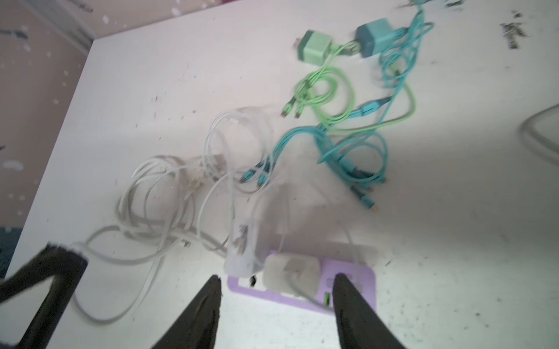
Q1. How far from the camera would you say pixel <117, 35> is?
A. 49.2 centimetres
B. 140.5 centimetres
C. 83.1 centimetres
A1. A. 49.2 centimetres

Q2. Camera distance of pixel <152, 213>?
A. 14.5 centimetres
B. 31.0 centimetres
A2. B. 31.0 centimetres

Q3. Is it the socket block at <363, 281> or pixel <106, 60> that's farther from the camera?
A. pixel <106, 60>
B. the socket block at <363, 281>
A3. A. pixel <106, 60>

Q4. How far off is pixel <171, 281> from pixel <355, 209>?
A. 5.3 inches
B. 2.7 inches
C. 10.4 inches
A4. C. 10.4 inches

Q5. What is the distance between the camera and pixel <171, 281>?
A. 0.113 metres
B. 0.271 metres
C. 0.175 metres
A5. B. 0.271 metres

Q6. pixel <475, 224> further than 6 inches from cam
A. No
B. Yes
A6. B. Yes

